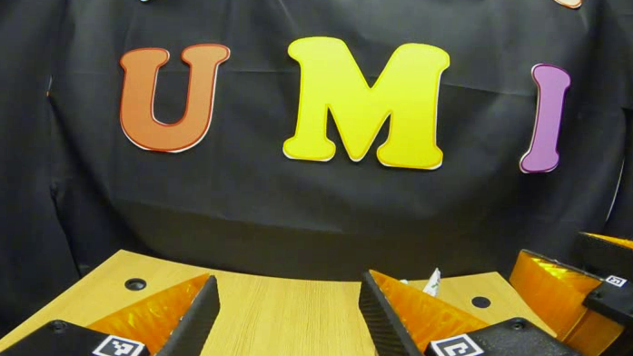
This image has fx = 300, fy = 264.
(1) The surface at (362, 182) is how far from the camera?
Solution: Maybe 66.5 centimeters.
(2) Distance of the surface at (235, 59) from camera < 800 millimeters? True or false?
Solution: true
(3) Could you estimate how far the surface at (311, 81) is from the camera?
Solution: Roughly 59.9 centimeters from the viewpoint.
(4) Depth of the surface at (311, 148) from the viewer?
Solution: It's 63.7 centimeters away.
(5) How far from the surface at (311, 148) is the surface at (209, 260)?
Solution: Looks like 43.9 centimeters.
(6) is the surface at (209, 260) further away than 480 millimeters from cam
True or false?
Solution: true
